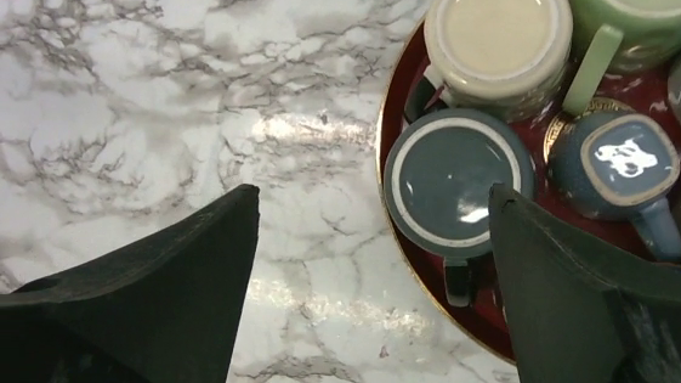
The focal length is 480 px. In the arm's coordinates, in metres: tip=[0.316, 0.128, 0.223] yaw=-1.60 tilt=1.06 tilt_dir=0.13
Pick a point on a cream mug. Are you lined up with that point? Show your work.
Cream mug: pixel (498, 27)
Where the gripper would land if lowered vertically: (439, 202)
Error right in the image ≈ 0.036 m
Error up in the image ≈ 0.097 m
Image right, in the arm's axes = (cos(yaw), sin(yaw)) = (cos(-1.60), sin(-1.60)) = (-0.029, -1.000)
Image up, in the arm's axes = (-sin(yaw), cos(yaw)) = (1.000, -0.029)
Move = error right × image right + error up × image up = 0.036 × (-0.029, -1.000) + 0.097 × (1.000, -0.029) = (0.096, -0.039) m
Target = tip + move = (0.316, 0.128) + (0.096, -0.039) = (0.412, 0.089) m
Distance to move = √(0.096² + (-0.039)²) = 0.104 m
Lined up (within 0.02 m)? 0.104 ≥ 0.02, so no
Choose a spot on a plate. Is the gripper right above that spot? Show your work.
Plate: pixel (633, 93)
Where the gripper would land if lowered vertically: (439, 202)
Error right in the image ≈ 0.120 m
Error up in the image ≈ 0.074 m
Image right, in the arm's axes = (cos(yaw), sin(yaw)) = (cos(-1.60), sin(-1.60)) = (-0.029, -1.000)
Image up, in the arm's axes = (-sin(yaw), cos(yaw)) = (1.000, -0.029)
Move = error right × image right + error up × image up = 0.120 × (-0.029, -1.000) + 0.074 × (1.000, -0.029) = (0.071, -0.122) m
Target = tip + move = (0.316, 0.128) + (0.071, -0.122) = (0.387, 0.006) m
Distance to move = √(0.071² + (-0.122)²) = 0.141 m
Lined up (within 0.02 m)? 0.141 ≥ 0.02, so no
